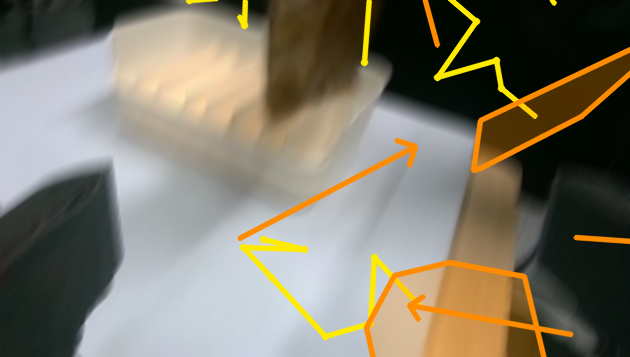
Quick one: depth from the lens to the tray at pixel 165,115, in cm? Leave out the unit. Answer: 36.0
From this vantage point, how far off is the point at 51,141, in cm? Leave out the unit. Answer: 36.7
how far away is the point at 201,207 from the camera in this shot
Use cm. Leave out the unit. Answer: 34.2
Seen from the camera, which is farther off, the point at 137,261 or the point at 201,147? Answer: point at 201,147
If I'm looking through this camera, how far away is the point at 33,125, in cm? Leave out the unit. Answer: 38.0
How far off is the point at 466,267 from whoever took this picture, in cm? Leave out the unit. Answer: 37.9
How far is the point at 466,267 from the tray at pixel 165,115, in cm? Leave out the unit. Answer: 28.6
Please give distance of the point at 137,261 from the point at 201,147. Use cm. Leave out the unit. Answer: 11.7
